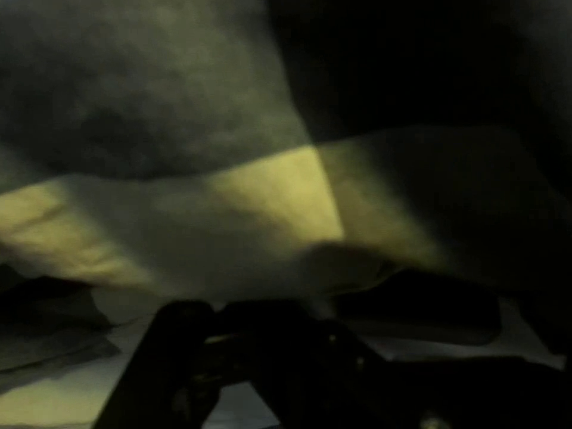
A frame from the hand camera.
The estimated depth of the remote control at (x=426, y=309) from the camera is 134 millimeters.
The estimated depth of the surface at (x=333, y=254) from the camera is 75 millimeters.
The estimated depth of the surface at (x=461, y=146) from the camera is 66 millimeters.
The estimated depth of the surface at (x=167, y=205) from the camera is 73 millimeters.
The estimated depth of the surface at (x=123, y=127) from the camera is 66 millimeters.
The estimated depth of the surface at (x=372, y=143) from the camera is 68 millimeters.
